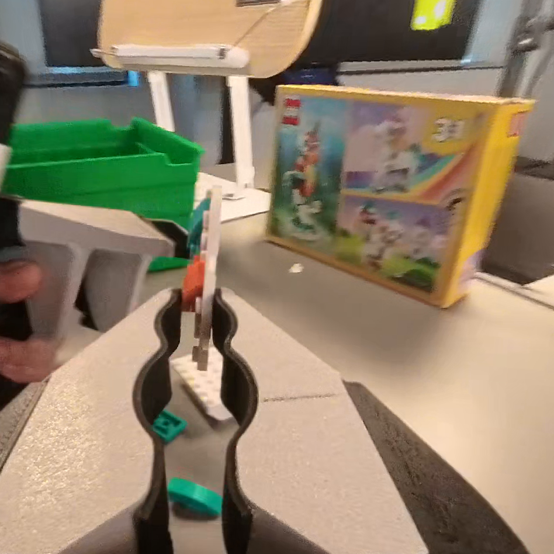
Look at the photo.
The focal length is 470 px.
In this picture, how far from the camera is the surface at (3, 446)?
The camera sees the surface at (3, 446) at a depth of 7.1cm.
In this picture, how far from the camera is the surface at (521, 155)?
The camera sees the surface at (521, 155) at a depth of 512.9cm.
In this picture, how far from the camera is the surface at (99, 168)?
The camera sees the surface at (99, 168) at a depth of 34.4cm.
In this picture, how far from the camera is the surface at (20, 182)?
The camera sees the surface at (20, 182) at a depth of 31.7cm.
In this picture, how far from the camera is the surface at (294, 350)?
The camera sees the surface at (294, 350) at a depth of 10.7cm.
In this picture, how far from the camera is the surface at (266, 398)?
The camera sees the surface at (266, 398) at a depth of 9.0cm.
